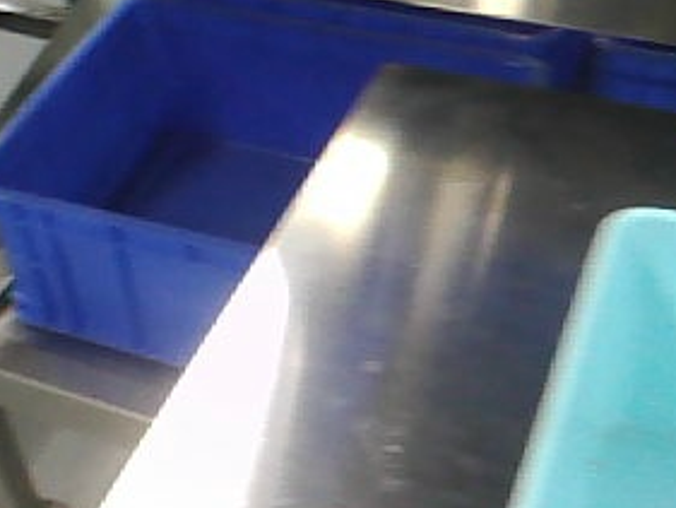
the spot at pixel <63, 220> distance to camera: 93.9 cm.
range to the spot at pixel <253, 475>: 42.9 cm.
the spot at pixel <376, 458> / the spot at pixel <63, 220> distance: 56.7 cm.
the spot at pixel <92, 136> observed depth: 109.1 cm.
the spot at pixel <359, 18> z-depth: 107.4 cm.
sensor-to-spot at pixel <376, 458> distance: 43.2 cm.
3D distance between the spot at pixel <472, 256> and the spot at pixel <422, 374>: 6.9 cm.
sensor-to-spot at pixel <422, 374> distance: 45.9 cm.
